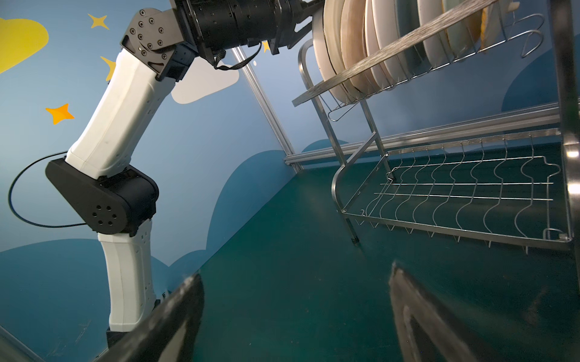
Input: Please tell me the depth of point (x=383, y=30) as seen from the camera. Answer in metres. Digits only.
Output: 0.243
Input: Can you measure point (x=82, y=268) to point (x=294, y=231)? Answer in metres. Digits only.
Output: 0.641
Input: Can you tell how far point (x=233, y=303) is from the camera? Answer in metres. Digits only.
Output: 0.507
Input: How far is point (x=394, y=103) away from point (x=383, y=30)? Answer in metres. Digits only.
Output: 0.415
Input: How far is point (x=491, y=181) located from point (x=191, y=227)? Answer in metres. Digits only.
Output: 0.903
